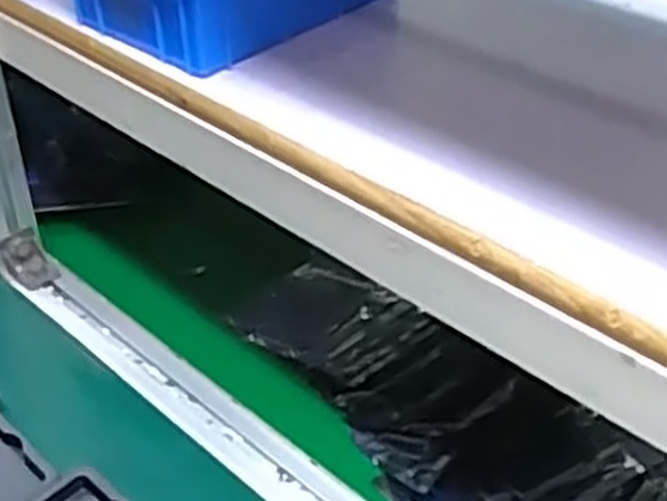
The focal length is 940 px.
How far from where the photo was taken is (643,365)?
0.372m

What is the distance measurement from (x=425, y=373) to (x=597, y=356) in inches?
8.98

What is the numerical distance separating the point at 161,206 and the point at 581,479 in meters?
0.409

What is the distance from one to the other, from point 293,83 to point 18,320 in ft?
1.004

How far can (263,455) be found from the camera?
23.99 inches

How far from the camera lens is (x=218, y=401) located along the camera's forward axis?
25.38 inches

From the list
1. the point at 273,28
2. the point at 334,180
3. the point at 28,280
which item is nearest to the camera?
the point at 334,180

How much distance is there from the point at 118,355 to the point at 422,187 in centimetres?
31.7

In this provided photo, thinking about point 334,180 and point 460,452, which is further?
point 460,452

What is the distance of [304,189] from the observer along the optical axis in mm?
478

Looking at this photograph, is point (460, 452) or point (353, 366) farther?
point (353, 366)

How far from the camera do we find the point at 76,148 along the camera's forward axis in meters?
0.815

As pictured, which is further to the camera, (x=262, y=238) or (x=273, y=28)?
(x=262, y=238)

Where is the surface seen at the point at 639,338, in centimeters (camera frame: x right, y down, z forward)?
(11.8, 3.4, 36.8)

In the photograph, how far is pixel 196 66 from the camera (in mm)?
520

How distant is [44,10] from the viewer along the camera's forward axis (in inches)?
23.54

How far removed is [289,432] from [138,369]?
0.124 meters

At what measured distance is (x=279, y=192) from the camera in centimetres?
49.4

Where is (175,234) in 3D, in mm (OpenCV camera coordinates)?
(-133, -14, 785)

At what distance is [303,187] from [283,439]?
0.690ft

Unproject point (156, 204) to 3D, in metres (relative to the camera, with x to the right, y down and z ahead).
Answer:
(-0.150, -0.039, 0.793)

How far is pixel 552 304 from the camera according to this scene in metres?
0.392

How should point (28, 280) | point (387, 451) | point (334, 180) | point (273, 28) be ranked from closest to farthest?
1. point (334, 180)
2. point (273, 28)
3. point (387, 451)
4. point (28, 280)
